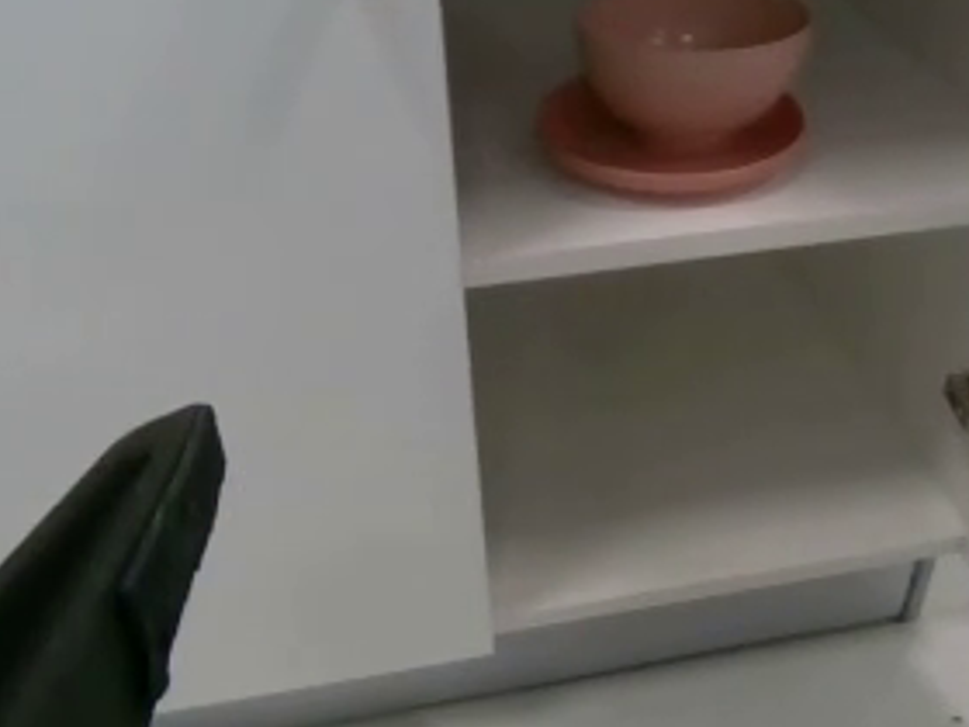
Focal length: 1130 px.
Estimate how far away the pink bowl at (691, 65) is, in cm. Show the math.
Physical span ≈ 12.4 cm
Opposite edges: (586, 65), (801, 65)
Span in pixels = 801 − 586 = 215 px
Depth = focal length × physical span / span in pixels = 1130 × 12.4 / 215 = 65.2 cm
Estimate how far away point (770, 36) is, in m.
0.693
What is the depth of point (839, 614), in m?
0.914
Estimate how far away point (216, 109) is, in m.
0.502
